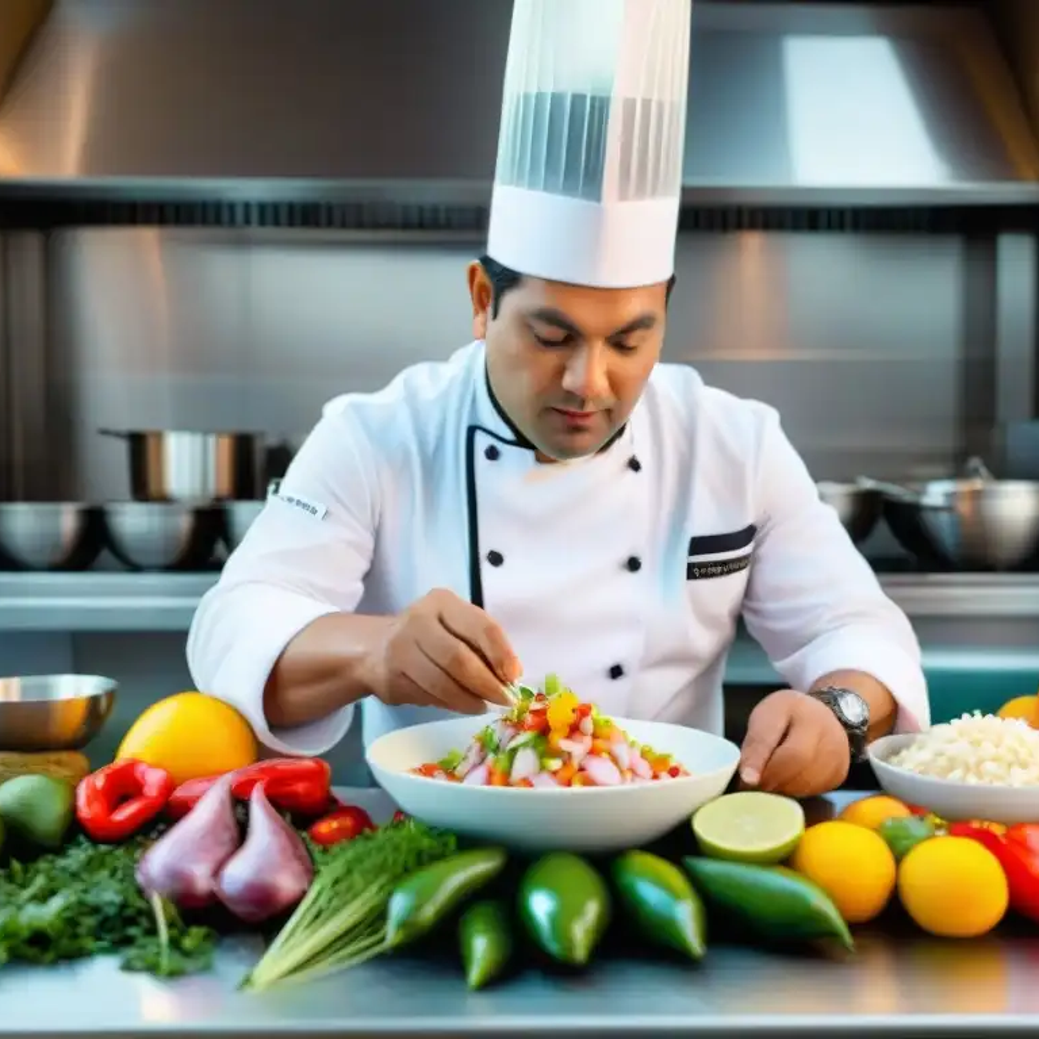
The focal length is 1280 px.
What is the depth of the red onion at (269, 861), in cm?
117.0
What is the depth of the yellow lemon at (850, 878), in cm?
119.4
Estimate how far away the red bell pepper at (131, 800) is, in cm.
138.8
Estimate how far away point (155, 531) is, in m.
3.19
